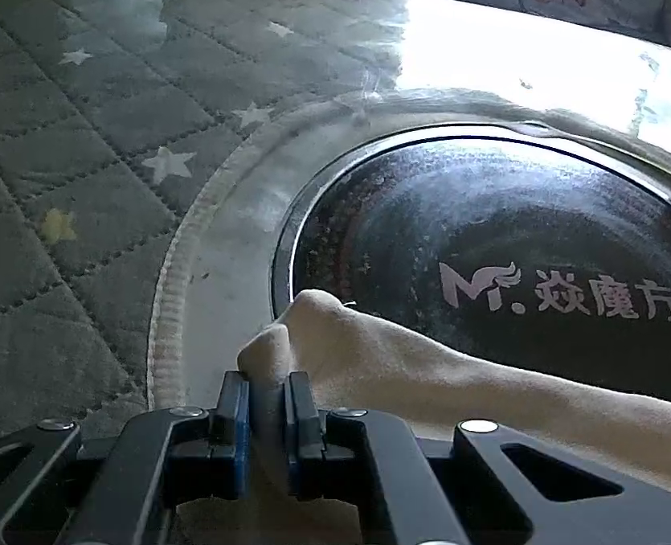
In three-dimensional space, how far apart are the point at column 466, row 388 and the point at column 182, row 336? 93 millimeters
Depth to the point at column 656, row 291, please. 242 millimeters
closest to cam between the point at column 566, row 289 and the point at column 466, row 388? The point at column 466, row 388
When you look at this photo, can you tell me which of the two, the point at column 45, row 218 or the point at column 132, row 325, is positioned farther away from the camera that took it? The point at column 45, row 218
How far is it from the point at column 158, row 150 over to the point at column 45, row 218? 66 millimeters
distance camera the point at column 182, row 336 193 millimeters
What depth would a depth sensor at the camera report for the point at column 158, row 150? 264 millimeters
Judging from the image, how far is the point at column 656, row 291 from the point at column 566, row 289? 50 millimeters
